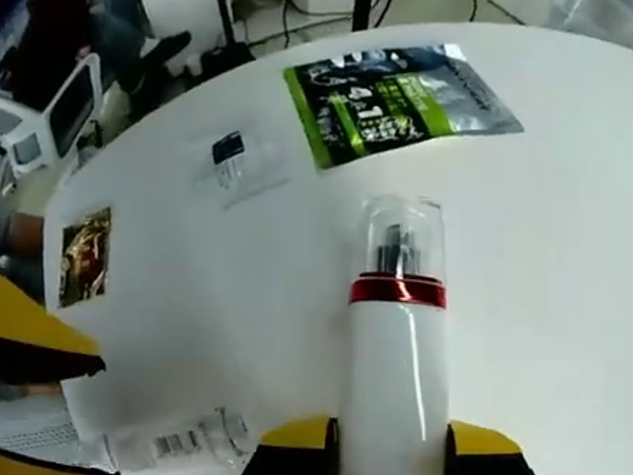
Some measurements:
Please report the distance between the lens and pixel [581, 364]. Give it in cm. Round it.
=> approx. 12 centimeters
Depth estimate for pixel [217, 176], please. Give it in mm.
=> approx. 188 millimeters
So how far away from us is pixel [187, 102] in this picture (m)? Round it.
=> approx. 0.23 meters
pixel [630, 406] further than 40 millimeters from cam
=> yes
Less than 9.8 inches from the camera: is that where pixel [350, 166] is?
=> yes
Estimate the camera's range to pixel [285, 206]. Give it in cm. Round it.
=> approx. 17 centimeters
